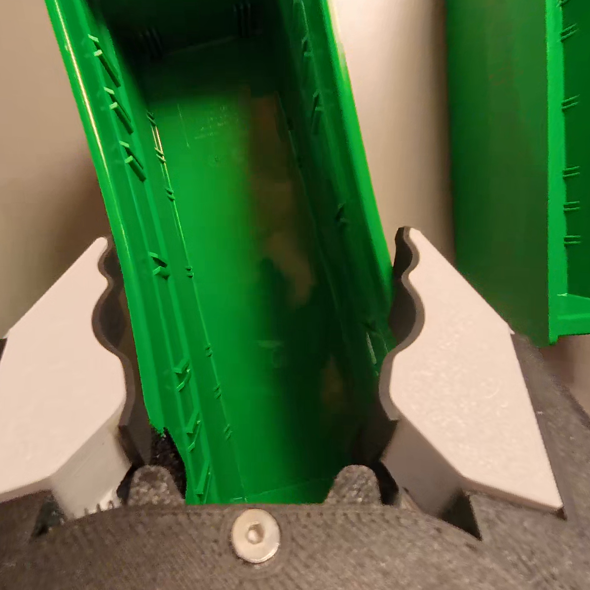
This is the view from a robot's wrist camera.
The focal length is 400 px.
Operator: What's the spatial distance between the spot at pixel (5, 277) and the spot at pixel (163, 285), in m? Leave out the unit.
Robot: 0.172
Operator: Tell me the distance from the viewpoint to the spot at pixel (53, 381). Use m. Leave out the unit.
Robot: 0.073
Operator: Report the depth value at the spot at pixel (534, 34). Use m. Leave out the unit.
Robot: 0.186
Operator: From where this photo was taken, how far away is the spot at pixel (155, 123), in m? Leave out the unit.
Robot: 0.214
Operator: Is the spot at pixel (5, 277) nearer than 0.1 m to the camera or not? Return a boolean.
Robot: false
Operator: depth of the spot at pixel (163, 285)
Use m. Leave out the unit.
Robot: 0.164
